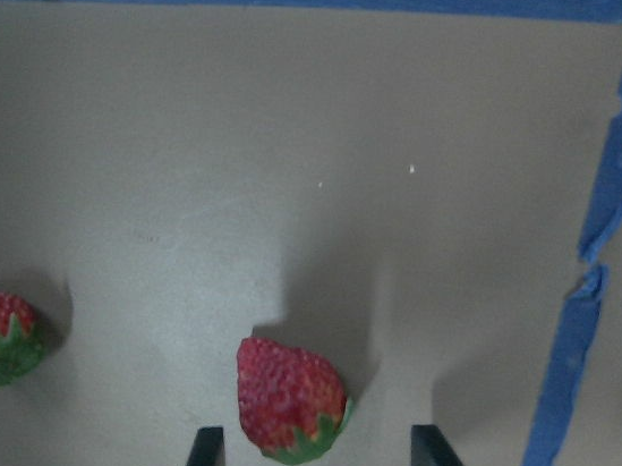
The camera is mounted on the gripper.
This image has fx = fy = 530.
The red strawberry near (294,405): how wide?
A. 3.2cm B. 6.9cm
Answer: A
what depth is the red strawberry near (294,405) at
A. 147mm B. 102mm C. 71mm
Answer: A
